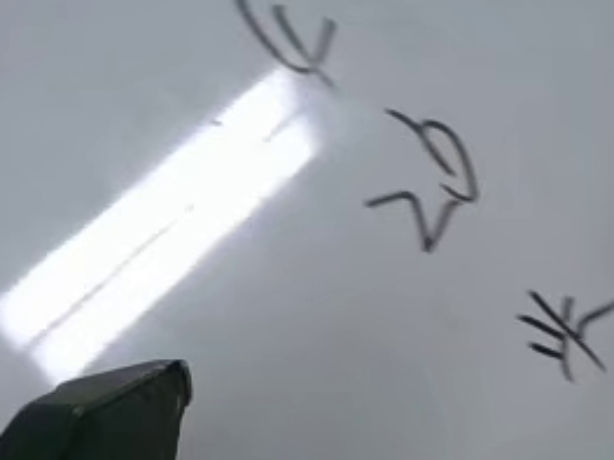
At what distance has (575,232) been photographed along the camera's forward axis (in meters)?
0.237

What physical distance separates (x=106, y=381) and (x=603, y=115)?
195mm

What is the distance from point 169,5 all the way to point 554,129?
104 millimetres

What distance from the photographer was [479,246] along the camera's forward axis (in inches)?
8.81

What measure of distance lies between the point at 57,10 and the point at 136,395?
136 mm

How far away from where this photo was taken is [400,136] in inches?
8.95

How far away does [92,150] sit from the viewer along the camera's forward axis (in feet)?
0.648

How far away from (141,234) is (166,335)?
0.072 ft

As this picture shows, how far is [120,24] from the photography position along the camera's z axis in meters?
0.210

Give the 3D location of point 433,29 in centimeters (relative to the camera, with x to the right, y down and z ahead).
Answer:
(3.3, -5.2, 24.2)

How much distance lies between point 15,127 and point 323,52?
0.241ft

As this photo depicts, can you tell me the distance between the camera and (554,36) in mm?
258

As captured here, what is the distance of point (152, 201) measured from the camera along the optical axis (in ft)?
0.644

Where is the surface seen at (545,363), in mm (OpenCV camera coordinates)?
(58, 32, 218)

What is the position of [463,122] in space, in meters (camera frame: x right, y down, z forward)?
(0.040, -0.027, 0.237)

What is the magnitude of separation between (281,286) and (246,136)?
3.5 centimetres

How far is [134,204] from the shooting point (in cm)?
19.5

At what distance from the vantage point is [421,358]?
204mm
